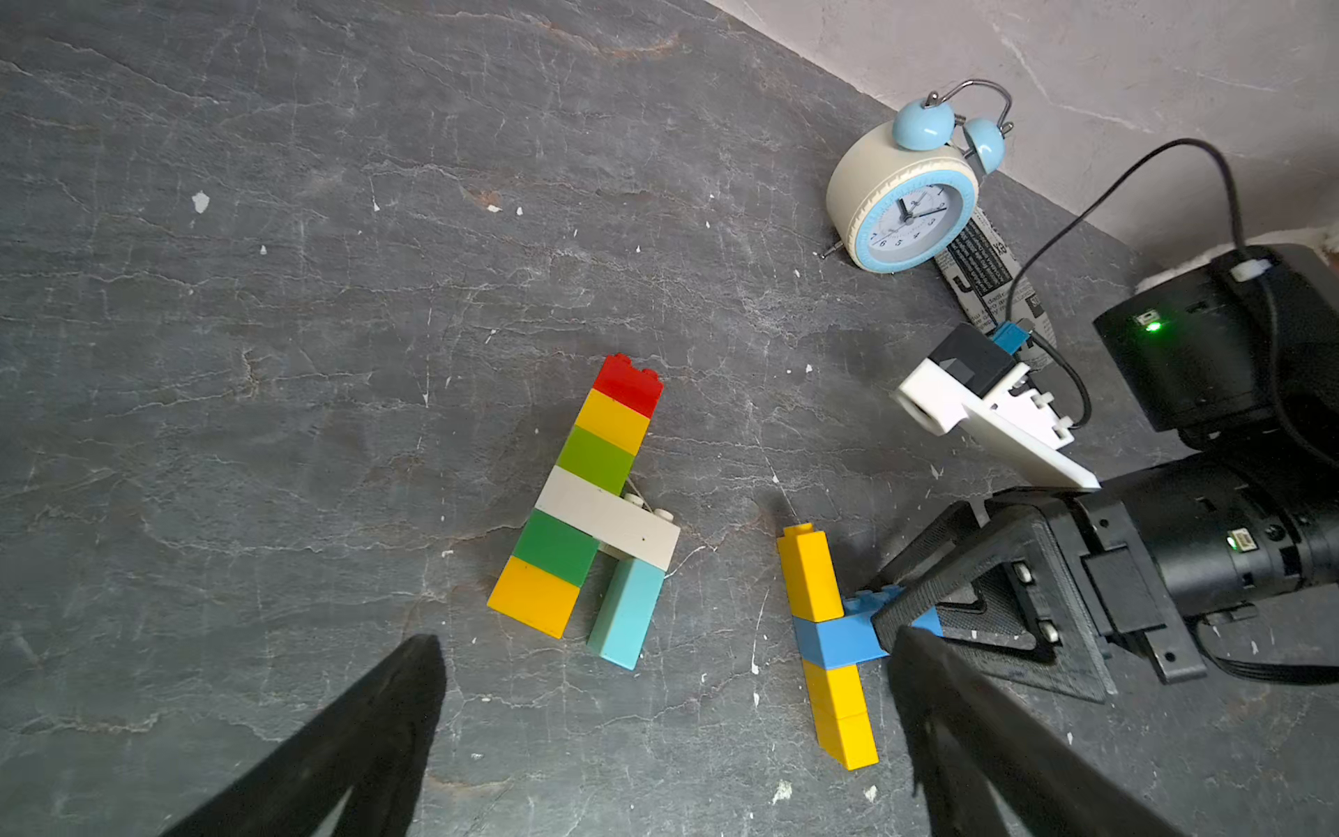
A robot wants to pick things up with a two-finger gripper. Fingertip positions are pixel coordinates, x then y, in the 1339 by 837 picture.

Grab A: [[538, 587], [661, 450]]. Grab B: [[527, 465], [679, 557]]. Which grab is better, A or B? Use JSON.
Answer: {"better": "B", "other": "finger_hits_object"}

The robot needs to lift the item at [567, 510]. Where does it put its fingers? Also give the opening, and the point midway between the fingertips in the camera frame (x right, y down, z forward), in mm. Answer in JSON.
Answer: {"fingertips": [[529, 461], [684, 539]], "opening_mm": 85, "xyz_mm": [-29, 47, 232]}

